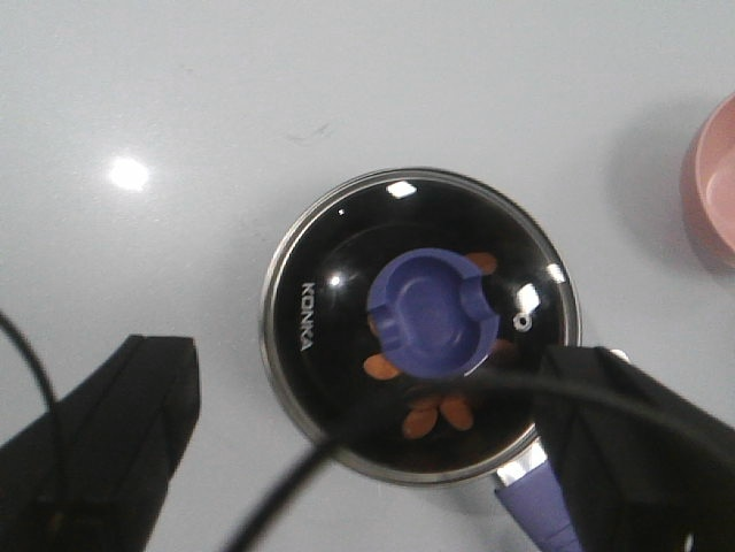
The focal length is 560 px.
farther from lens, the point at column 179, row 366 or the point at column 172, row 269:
point at column 172, row 269
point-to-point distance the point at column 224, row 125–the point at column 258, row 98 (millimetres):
32
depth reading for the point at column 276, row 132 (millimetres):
409
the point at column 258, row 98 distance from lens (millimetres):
412
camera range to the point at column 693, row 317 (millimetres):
401
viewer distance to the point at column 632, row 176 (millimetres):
413
